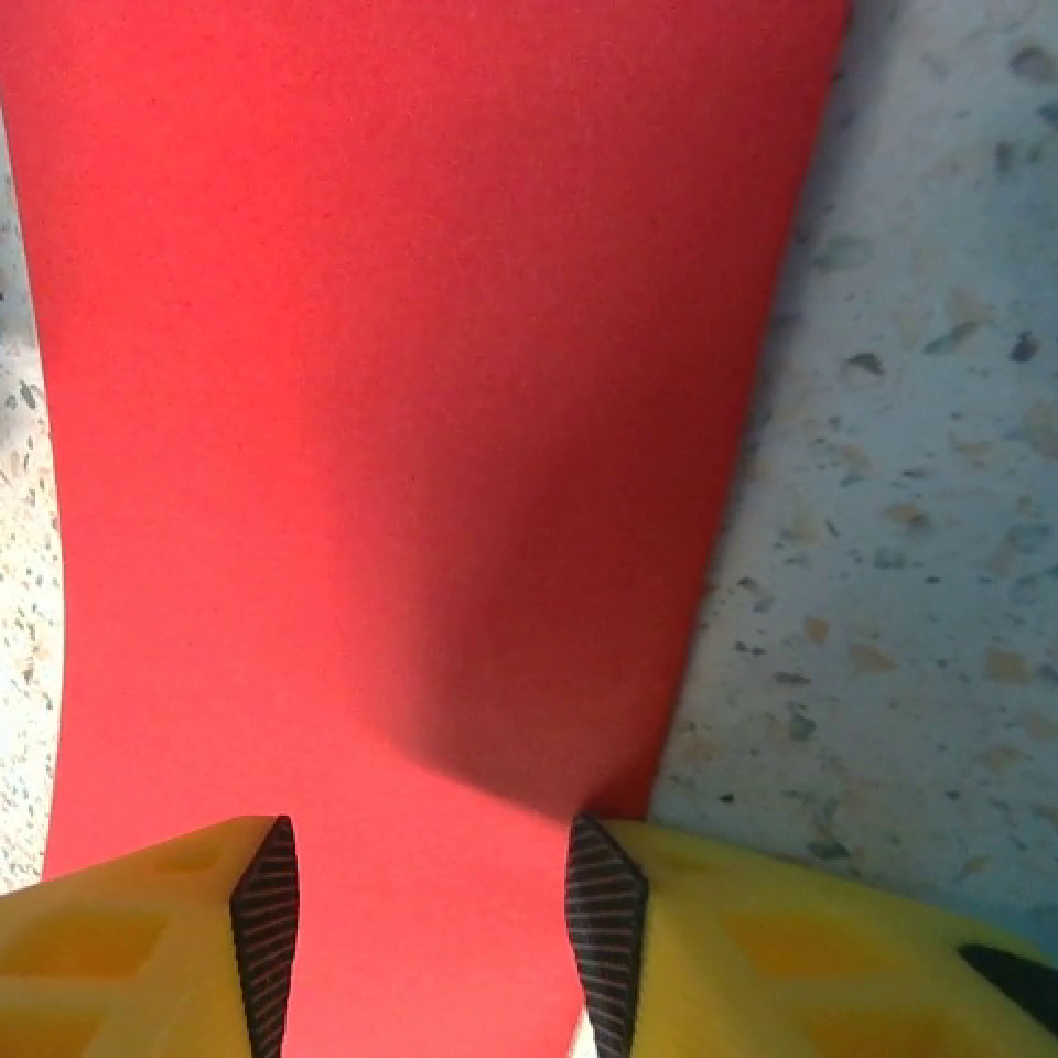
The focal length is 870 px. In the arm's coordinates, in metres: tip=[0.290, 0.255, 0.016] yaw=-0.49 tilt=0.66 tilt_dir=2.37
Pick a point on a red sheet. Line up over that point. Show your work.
Red sheet: pixel (402, 276)
Going straight down, the gripper lands at: (484, 819)
Gap right in the image ≈ -0.009 m
Gap up in the image ≈ 0.060 m
Image right, in the arm's axes = (cos(yaw), sin(yaw)) = (cos(-0.49), sin(-0.49)) = (0.882, -0.471)
Image up, in the arm's axes = (-sin(yaw), cos(yaw)) = (0.471, 0.882)
Move = gap right * image right + gap up * image up = -0.009 * (0.882, -0.471) + 0.060 * (0.471, 0.882) = (0.020, 0.057) m
Target = tip + move = (0.290, 0.255) + (0.020, 0.057) = (0.310, 0.312) m
Length of the move = sqrt(0.020^2 + 0.057^2) = 0.060 m
Lined up before the move (within 0.02 m)? 0.060 >= 0.02, so no
